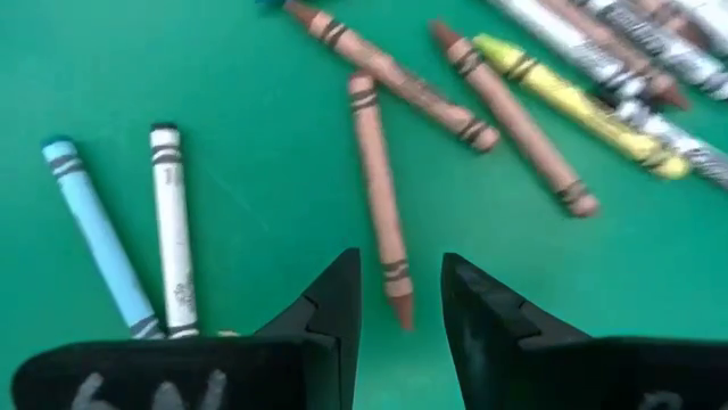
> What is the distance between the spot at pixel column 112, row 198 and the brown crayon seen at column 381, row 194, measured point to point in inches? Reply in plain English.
The spot at pixel column 112, row 198 and the brown crayon seen at column 381, row 194 sit about 3.7 in from each other.
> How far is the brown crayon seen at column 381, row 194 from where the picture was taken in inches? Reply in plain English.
The photo places the brown crayon seen at column 381, row 194 at a depth of 5.1 in.
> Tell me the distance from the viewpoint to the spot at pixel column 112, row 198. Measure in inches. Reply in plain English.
The photo places the spot at pixel column 112, row 198 at a depth of 5.1 in.
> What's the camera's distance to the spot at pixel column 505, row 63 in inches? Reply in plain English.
The camera depth at the spot at pixel column 505, row 63 is 5.3 in.
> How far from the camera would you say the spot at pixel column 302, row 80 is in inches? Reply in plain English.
The camera is separated from the spot at pixel column 302, row 80 by 5.3 in.
